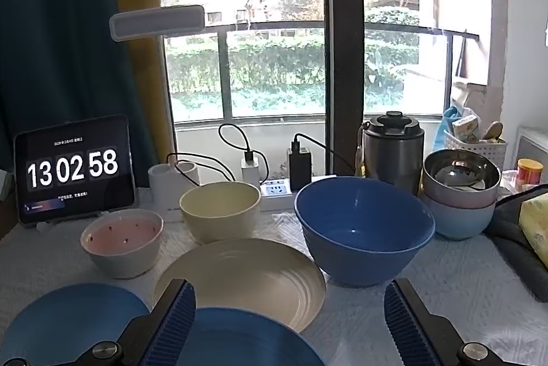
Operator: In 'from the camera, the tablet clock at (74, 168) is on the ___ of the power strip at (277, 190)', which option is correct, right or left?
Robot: left
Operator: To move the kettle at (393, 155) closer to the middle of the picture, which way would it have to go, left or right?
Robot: left
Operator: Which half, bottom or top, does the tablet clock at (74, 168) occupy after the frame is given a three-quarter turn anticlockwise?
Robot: top
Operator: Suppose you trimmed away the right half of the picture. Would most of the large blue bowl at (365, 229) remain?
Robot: no
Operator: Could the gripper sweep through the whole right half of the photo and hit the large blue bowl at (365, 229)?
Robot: yes
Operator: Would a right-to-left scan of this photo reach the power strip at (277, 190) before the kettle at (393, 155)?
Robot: no
